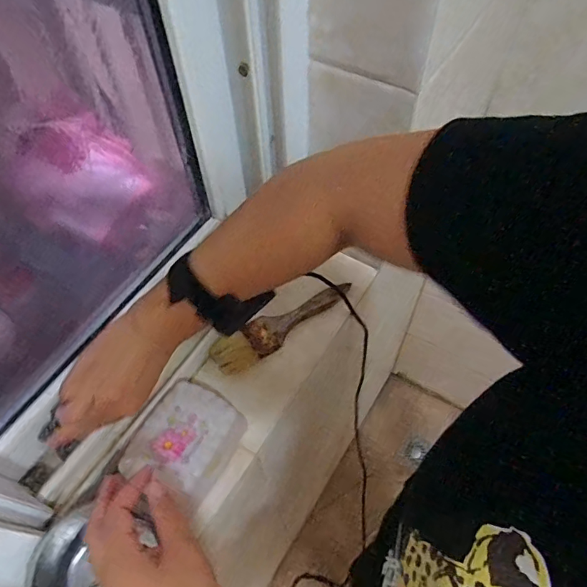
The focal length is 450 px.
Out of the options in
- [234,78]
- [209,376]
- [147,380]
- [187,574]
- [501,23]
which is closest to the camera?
[187,574]

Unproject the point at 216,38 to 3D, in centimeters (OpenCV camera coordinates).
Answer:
(-6.5, -20.9, 39.2)

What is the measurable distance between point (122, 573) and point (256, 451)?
0.650 feet

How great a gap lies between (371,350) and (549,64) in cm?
82.3

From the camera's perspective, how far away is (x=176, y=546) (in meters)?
0.279

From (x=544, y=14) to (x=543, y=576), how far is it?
61.2 centimetres

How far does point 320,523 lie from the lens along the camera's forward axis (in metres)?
1.183

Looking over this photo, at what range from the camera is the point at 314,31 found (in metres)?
0.394

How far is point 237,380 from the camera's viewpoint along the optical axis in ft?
1.578

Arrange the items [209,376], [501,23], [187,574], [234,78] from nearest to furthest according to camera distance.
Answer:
[187,574] < [234,78] < [209,376] < [501,23]

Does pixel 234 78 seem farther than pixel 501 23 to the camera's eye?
No

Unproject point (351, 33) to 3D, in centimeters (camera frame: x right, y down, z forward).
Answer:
(4.5, -20.5, 38.0)

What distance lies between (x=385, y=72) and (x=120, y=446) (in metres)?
0.408

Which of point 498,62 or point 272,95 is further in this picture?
point 498,62

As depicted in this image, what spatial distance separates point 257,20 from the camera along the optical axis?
1.242ft

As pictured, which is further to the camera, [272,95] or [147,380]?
[272,95]

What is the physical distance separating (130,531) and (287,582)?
3.301 feet

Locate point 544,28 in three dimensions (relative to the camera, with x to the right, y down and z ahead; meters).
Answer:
(0.303, -0.318, 0.586)

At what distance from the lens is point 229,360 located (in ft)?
1.604

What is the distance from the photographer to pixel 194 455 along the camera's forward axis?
39.9cm

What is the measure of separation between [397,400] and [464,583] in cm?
110.3

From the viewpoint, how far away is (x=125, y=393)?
0.381 m

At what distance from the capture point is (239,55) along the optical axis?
0.412 m
